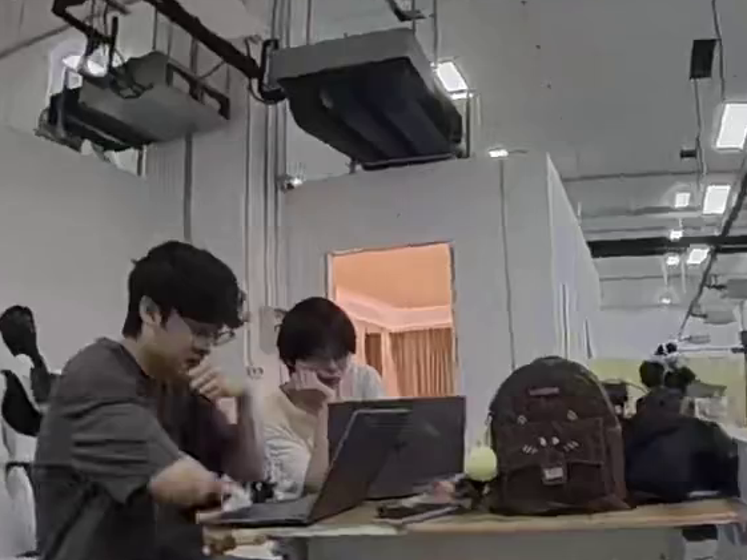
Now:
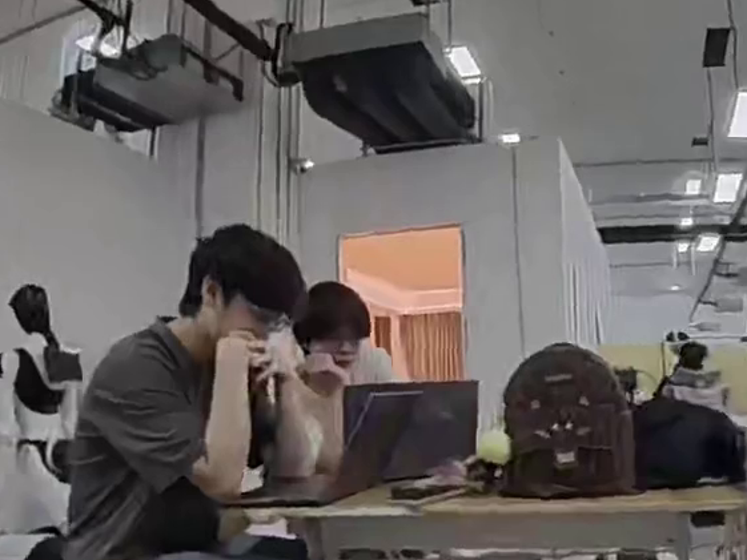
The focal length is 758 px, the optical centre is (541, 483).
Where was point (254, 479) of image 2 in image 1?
[242, 499]
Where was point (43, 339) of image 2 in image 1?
[29, 360]
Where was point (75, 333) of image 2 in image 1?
[57, 353]
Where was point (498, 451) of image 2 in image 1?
[485, 468]
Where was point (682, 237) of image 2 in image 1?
[671, 249]
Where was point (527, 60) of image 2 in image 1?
[514, 74]
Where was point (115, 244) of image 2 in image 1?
[100, 264]
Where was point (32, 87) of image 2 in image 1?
[18, 106]
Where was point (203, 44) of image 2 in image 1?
[188, 61]
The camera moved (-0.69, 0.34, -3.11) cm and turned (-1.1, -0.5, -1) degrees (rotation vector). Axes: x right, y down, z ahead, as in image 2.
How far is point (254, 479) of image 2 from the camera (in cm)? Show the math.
Match in image 1: (242, 499)
Lens distortion: too large to triangulate
Estimated depth: about 144.4 cm
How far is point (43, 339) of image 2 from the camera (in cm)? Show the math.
Match in image 1: (29, 360)
Lens distortion: too large to triangulate
Estimated depth: about 305.2 cm
